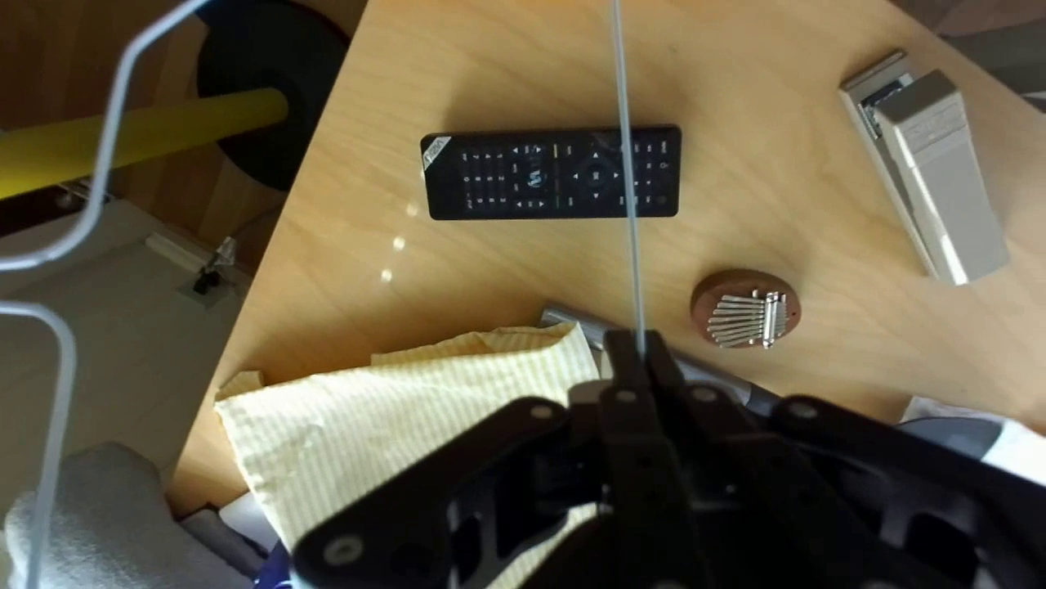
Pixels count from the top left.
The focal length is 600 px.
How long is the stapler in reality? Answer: About 13.7 centimetres, I think.
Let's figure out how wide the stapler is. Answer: About 5.6 centimetres.
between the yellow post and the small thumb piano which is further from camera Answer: The yellow post, it's more distant.
